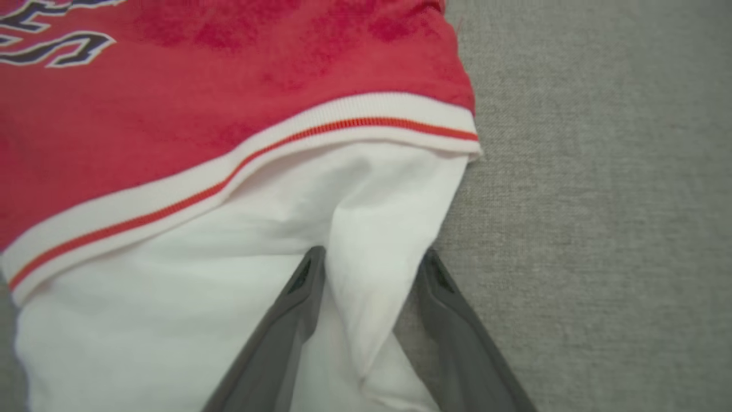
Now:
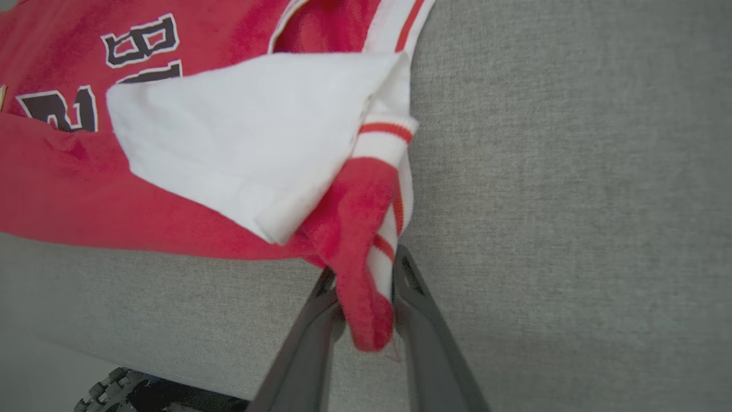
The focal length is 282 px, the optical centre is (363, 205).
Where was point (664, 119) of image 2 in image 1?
out of view
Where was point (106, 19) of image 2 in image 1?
out of view
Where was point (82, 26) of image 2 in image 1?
out of view
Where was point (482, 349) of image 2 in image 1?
out of view
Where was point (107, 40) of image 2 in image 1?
out of view
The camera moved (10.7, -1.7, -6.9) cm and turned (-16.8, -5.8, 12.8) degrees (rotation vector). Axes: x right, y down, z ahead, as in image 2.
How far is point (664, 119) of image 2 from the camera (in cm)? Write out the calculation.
In image 1: out of view, so can't triangulate
Estimated depth ~ 9.4 cm
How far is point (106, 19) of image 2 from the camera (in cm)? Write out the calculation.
In image 1: out of view, so can't triangulate
Estimated depth ~ 14.9 cm
